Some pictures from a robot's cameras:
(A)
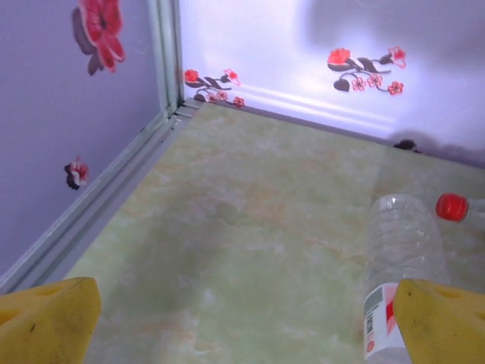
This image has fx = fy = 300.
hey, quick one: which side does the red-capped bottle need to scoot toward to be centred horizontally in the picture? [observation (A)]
left
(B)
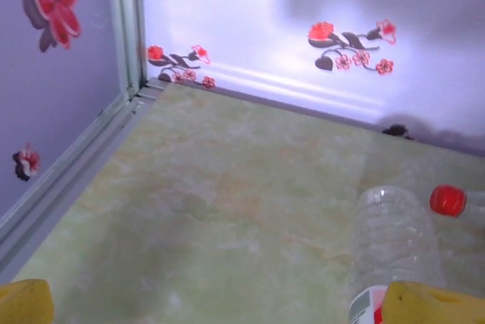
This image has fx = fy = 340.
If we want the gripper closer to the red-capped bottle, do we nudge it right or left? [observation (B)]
right
